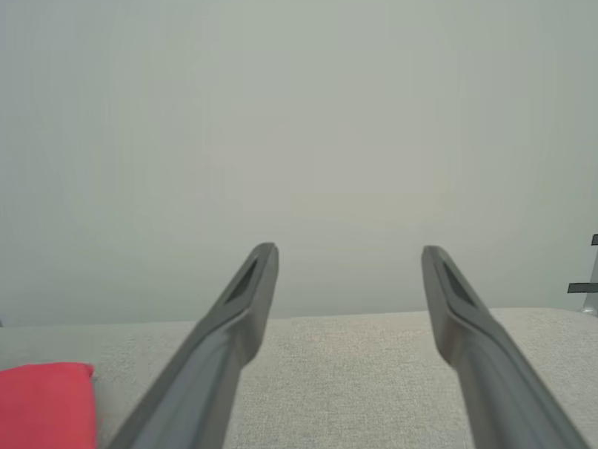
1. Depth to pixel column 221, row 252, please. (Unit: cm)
Around 62.1cm.
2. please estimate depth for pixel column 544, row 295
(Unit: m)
0.578m or so.
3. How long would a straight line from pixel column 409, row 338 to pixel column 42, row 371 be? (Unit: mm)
348mm or so.
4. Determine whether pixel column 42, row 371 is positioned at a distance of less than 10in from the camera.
nope
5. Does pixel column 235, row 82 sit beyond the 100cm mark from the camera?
nope
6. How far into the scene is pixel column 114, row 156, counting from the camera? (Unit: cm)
Around 58.7cm.
